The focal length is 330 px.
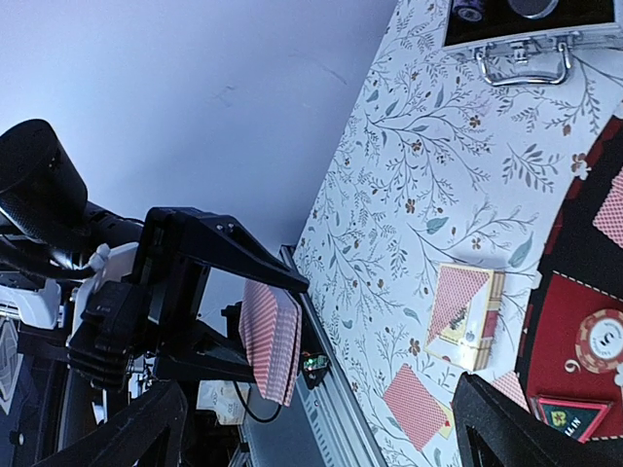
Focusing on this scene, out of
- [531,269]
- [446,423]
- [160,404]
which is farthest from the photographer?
[446,423]

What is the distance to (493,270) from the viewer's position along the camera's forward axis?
0.249m

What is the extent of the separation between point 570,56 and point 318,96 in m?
0.442

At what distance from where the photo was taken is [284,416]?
589 mm

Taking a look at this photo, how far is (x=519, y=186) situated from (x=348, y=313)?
29.4cm

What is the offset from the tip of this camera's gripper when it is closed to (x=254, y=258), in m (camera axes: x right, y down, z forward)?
(-0.035, -0.037, 0.093)

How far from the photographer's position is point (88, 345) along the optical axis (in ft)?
0.329

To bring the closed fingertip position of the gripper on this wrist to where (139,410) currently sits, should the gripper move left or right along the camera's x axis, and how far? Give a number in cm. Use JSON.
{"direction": "left", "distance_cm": 4.9}

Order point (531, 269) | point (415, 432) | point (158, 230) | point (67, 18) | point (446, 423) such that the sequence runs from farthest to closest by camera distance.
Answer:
1. point (67, 18)
2. point (415, 432)
3. point (446, 423)
4. point (531, 269)
5. point (158, 230)

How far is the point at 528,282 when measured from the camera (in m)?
0.234

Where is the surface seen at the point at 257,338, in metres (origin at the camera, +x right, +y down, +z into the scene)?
(-0.034, 0.065, 0.195)

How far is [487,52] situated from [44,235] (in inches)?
15.64

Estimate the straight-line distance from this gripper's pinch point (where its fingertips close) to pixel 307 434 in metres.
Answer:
0.509

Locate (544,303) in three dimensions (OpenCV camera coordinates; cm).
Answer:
(18.2, 5.6, 21.5)

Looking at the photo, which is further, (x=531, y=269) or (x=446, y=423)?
(x=446, y=423)

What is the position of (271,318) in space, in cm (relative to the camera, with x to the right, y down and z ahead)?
(-2.3, 4.7, 17.5)

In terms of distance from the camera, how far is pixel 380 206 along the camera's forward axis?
438mm

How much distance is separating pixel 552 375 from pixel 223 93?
0.586m

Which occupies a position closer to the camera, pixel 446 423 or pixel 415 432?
pixel 446 423

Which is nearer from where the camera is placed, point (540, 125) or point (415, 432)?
point (540, 125)

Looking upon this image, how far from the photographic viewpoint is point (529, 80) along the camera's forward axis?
239 millimetres

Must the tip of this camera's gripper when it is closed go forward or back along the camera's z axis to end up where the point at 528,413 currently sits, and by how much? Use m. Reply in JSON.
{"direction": "back", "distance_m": 0.031}

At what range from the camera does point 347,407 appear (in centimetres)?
42.6

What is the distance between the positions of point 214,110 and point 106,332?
1.661 feet

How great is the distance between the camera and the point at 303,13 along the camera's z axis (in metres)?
0.477

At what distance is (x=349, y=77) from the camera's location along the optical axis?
56.8 centimetres

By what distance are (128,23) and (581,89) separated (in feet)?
1.950
